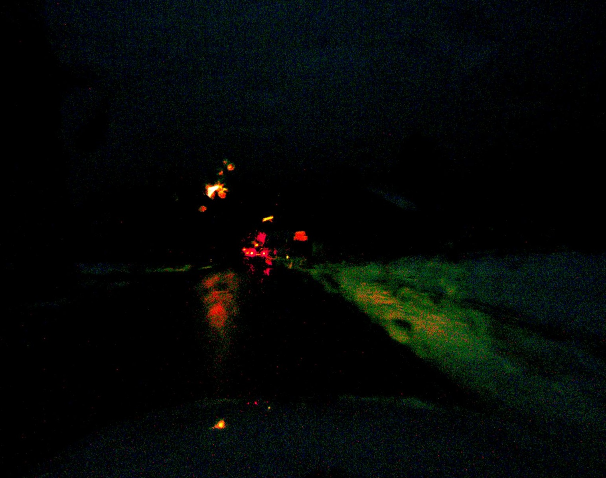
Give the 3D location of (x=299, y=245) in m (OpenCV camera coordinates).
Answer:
(-0.33, 0.51, 31.14)

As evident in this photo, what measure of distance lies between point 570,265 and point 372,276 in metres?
7.76

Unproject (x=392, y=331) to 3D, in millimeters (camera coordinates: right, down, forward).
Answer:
(1577, 1618, 6862)

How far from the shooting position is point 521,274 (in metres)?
14.1

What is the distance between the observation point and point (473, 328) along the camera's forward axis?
6.16 metres

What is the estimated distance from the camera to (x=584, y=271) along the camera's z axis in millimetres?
13721

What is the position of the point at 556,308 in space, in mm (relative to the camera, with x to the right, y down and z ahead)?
(4879, 1326, 7487)

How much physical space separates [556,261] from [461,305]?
1182 centimetres

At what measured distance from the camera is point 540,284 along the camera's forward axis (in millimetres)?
11004

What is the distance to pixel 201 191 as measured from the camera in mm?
50111

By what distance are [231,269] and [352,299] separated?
60.0ft

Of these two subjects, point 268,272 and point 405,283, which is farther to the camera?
point 268,272

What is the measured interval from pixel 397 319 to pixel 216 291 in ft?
25.5

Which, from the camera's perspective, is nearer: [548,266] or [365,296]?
[365,296]

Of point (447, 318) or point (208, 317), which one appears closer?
point (447, 318)

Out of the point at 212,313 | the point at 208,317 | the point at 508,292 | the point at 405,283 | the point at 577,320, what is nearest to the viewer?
the point at 577,320

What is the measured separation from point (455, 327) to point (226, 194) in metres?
49.0

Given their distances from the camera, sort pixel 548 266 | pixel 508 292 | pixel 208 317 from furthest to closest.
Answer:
pixel 548 266 → pixel 508 292 → pixel 208 317

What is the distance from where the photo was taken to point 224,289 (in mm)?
13892

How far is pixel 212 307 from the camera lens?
997 centimetres

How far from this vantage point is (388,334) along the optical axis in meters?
6.74

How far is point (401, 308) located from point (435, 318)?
146cm

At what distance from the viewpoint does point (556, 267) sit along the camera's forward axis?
14.9 meters
